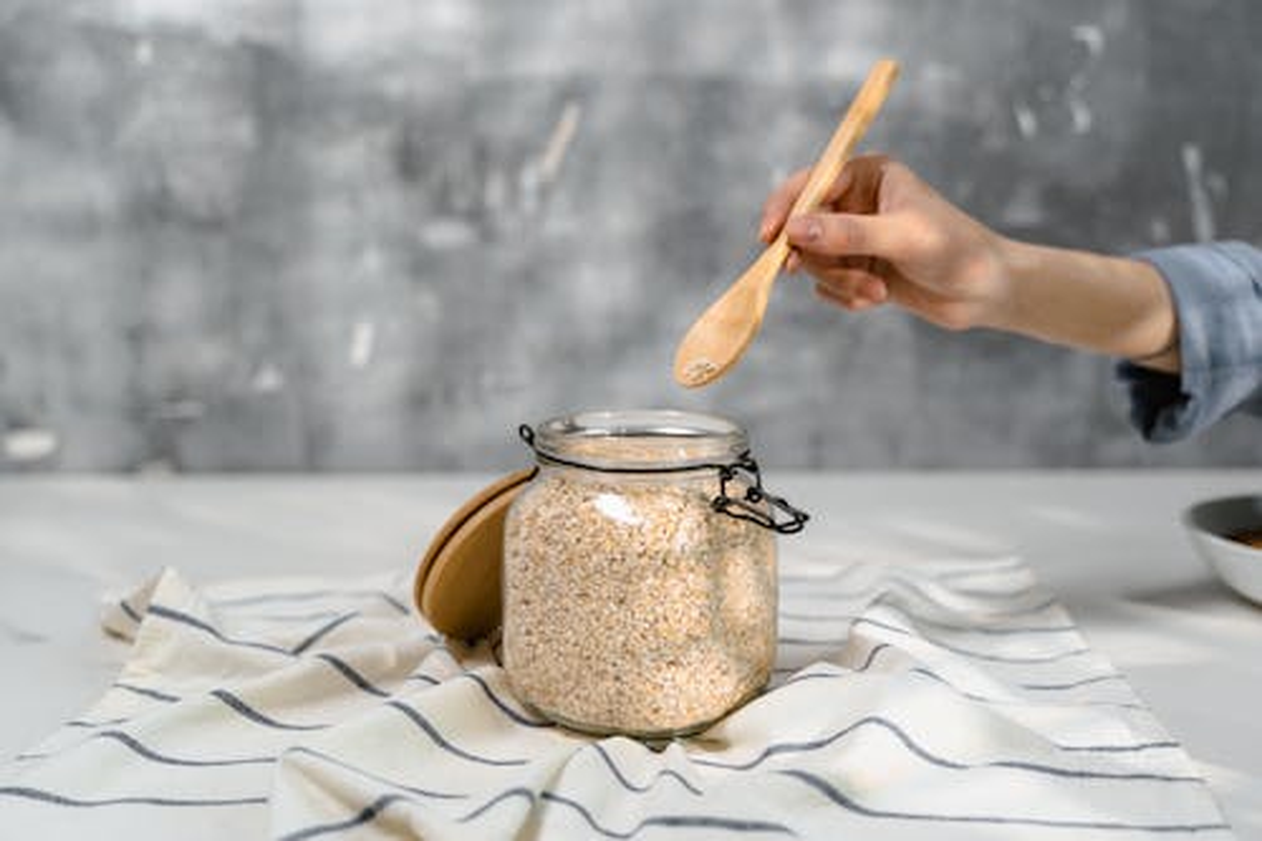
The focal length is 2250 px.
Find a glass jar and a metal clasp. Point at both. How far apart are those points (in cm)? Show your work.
Glass jar: at (639, 574), depth: about 101.4 cm
Metal clasp: at (755, 501), depth: about 105.3 cm
Difference across the image: about 6.3 cm
Depth difference = 105.3 - 101.4 = 3.9 cm
Total distance = sqrt(difference across the image^2 + depth difference^2) = sqrt(6.3^2 + 3.9^2) = 7.4 cm
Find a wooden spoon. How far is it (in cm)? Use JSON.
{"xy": [758, 279], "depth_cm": 109.0}
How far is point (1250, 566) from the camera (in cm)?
123.7
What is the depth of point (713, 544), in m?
1.027
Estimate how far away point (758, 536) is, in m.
1.053
